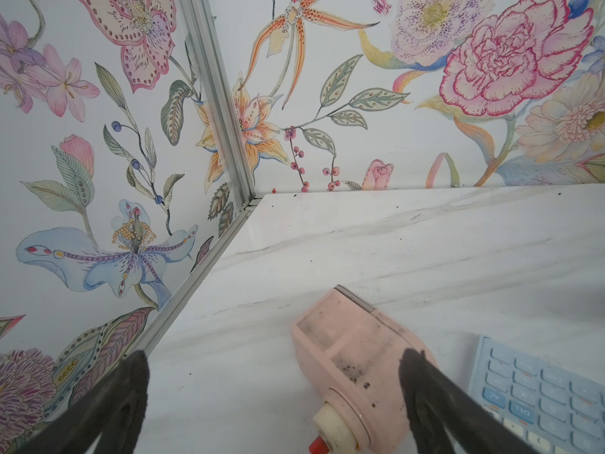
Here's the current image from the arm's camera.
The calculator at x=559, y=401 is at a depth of 0.173 metres.
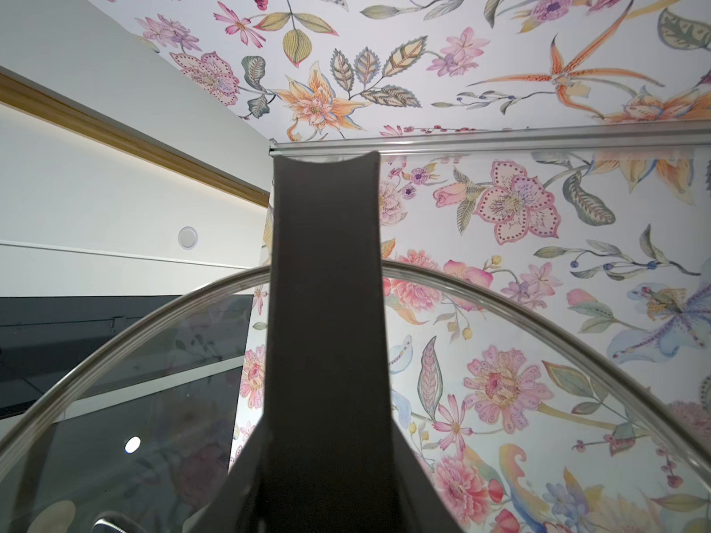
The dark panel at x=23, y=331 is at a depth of 1.725 metres.
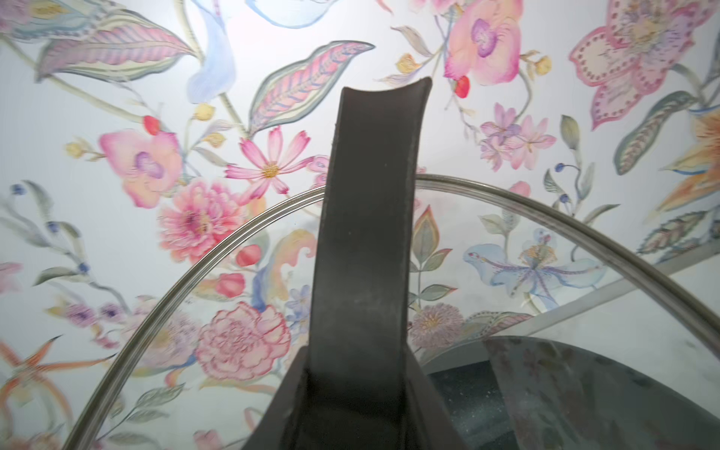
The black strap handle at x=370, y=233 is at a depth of 0.083 metres.
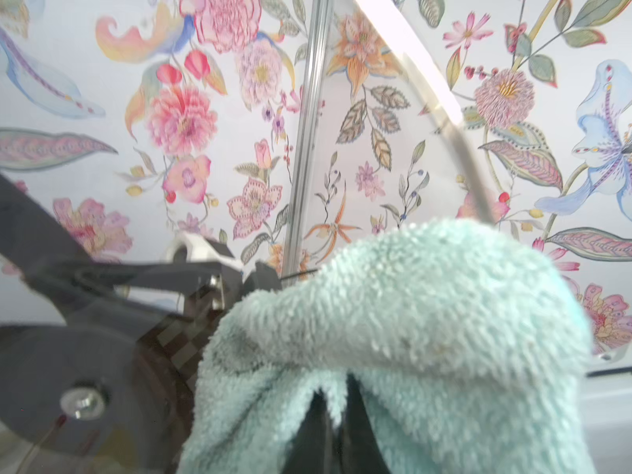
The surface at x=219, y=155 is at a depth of 0.590 metres.
